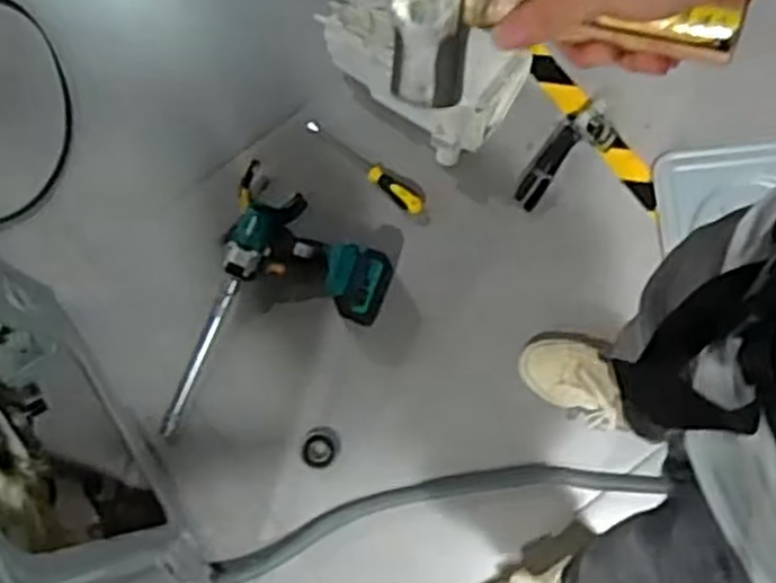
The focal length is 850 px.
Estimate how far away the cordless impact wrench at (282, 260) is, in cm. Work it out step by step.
Opposite edges: (259, 160), (166, 439)
True span across the line of sight ~ 45.8 cm
Span in pixels = sqrt((259 - 166)**2 + (439 - 160)**2) = 294 px
Distance = focal length * true span / span in pixels = 850 * 45.8 / 294 = 132.4 cm
